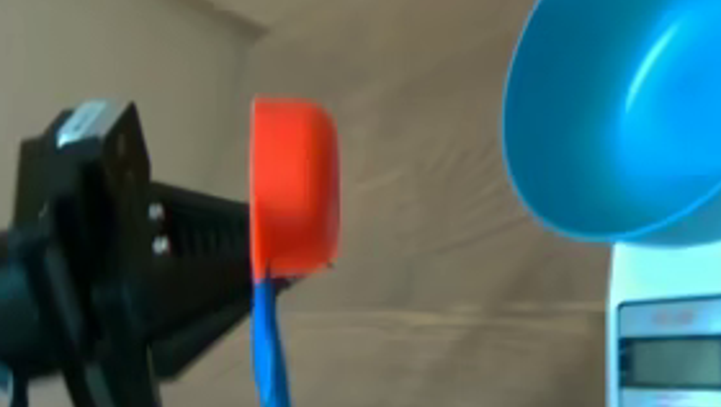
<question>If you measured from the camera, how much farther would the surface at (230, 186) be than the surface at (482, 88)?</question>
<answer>roughly 378 millimetres</answer>
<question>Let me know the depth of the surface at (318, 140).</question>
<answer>roughly 276 millimetres</answer>
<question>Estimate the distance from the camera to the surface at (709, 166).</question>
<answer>roughly 378 millimetres</answer>
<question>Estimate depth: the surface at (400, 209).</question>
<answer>roughly 663 millimetres</answer>
